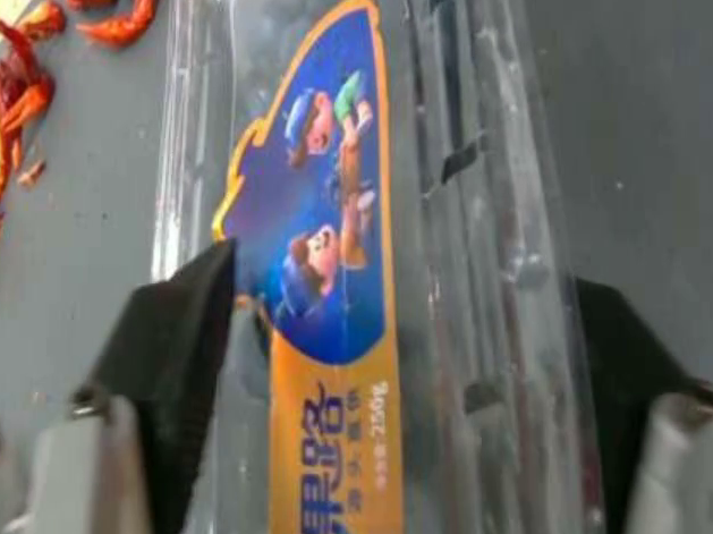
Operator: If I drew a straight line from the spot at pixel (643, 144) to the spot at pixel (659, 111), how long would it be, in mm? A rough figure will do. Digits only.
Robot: 6
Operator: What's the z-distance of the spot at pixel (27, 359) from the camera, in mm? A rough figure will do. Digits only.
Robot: 259
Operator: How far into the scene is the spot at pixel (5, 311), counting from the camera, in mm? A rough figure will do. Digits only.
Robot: 290
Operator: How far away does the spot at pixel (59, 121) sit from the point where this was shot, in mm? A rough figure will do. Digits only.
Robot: 318
